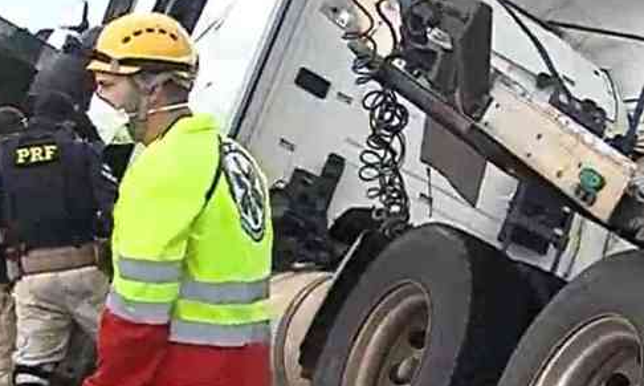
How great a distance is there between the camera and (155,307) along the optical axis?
13.9ft

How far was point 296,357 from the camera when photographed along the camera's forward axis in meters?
7.66

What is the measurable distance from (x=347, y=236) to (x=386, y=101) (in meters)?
1.54

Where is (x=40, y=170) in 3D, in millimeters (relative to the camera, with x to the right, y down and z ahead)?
(-1132, -91, 7318)

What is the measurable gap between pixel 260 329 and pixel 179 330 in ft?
0.83

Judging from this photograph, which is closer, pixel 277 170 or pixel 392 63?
pixel 392 63

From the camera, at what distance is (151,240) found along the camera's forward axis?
4.21 m

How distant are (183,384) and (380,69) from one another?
2636 mm

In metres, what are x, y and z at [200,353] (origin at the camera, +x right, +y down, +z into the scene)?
(-0.29, 0.38, 4.33)

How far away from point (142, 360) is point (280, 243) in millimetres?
4290

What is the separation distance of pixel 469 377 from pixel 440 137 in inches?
52.1

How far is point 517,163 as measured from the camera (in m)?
6.25

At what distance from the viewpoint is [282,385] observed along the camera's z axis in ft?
25.4

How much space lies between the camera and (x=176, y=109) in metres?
4.45

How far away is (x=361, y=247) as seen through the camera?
726 centimetres

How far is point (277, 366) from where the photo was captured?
305 inches

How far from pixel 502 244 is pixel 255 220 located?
149 inches

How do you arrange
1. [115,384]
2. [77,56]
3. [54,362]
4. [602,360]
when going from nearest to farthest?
[115,384]
[602,360]
[54,362]
[77,56]

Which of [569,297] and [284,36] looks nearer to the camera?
[569,297]

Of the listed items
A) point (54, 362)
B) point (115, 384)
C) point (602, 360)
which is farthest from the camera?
point (54, 362)

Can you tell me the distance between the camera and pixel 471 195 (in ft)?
25.9

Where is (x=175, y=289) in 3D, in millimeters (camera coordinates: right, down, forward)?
(-343, 226, 4262)

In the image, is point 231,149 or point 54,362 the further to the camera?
point 54,362
